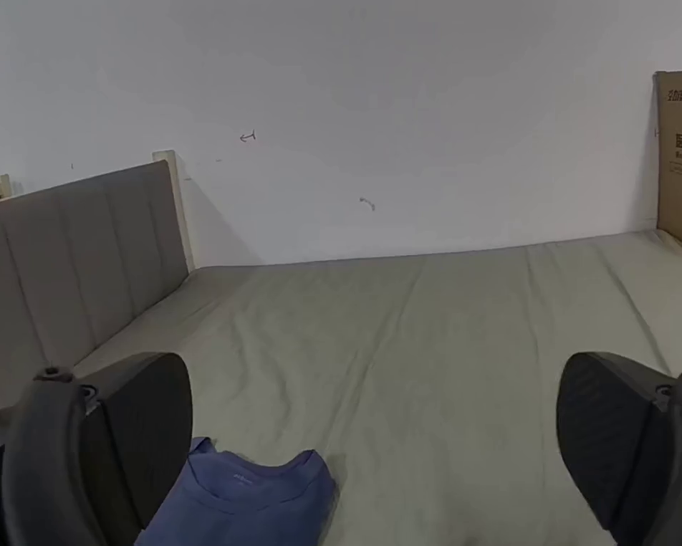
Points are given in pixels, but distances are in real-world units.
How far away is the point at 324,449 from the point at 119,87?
122.7 centimetres

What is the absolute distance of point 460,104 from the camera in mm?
1003

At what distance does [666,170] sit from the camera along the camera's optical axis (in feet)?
3.075

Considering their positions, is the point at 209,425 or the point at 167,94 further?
the point at 167,94

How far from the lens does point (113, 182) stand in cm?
89.0

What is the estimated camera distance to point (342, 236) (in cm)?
119.1

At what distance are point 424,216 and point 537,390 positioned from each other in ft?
2.235

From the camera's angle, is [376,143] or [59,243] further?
[376,143]

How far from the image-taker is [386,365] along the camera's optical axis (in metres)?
0.681

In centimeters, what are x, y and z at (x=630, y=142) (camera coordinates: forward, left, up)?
(96.6, -86.7, 34.9)

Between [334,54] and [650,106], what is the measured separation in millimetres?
976

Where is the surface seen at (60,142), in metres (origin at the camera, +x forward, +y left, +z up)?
(1.218, 1.038, 0.413)

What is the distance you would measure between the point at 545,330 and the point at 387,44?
819 mm

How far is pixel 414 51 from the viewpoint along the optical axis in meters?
0.966

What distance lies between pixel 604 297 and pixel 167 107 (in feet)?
4.215

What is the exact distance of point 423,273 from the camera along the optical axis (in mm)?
1031

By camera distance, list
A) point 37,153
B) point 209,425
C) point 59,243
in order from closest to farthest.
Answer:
point 209,425, point 59,243, point 37,153

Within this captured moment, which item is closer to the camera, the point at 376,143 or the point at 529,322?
the point at 529,322

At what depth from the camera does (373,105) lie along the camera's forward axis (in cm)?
103.9

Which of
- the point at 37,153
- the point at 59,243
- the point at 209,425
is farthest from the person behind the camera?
the point at 37,153

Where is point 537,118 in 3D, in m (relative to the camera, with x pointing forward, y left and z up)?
(0.986, -0.550, 0.412)

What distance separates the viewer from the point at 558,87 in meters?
0.942

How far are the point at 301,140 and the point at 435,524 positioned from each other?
98.7 centimetres
